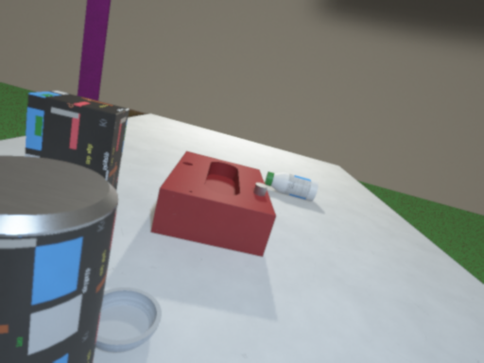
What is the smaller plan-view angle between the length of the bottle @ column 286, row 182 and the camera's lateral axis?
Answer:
approximately 3 degrees
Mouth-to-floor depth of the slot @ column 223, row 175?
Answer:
approximately 2.4 cm
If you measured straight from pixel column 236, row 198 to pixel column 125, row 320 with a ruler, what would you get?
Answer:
approximately 18.2 cm
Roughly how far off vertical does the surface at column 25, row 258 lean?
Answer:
approximately 0 degrees
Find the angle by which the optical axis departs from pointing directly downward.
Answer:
approximately 74 degrees
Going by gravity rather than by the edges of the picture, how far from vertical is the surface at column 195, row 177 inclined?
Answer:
approximately 90 degrees
